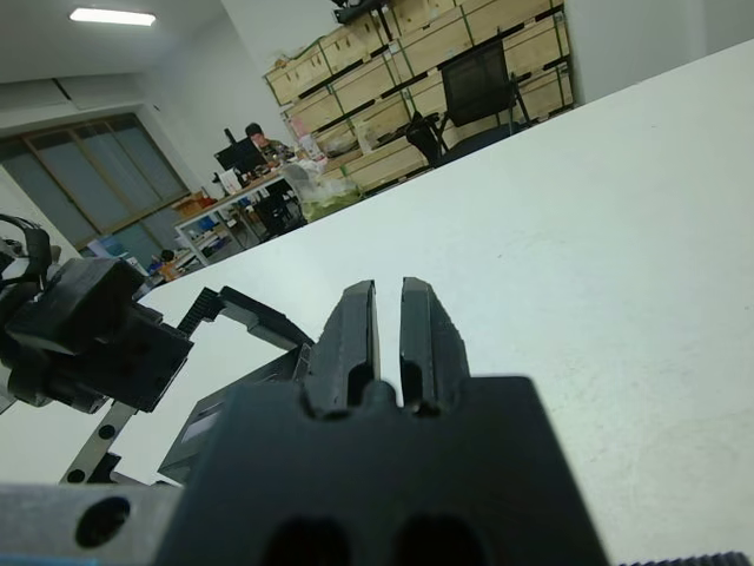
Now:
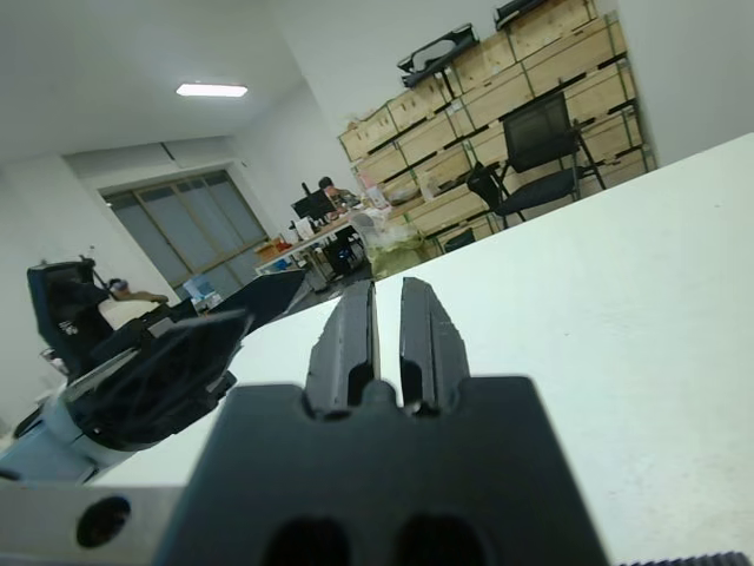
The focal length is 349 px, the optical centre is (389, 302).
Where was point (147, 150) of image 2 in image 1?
[37, 87]
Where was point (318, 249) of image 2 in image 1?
[249, 207]
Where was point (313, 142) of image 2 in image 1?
[238, 84]
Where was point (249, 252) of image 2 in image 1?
[167, 209]
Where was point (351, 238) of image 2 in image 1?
[286, 196]
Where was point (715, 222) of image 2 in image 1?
[649, 142]
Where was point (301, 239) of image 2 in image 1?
[227, 194]
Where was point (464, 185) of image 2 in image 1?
[403, 138]
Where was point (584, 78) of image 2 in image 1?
[522, 29]
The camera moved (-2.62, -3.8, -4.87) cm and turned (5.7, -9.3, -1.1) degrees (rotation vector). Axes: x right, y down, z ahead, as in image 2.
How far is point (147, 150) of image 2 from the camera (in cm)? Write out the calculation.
In image 1: (37, 87)
Lens distortion: too large to triangulate
Depth by eye ~ 379.6 cm
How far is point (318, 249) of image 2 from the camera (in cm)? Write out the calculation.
In image 1: (249, 207)
Lens distortion: small
Without the rotation = (249, 207) rotated by (-5.7, 9.3, 1.1) degrees = (315, 245)
Shift in y = 245 - 249 = -4 px, too small to triangulate
Depth by eye ~ 366.6 cm
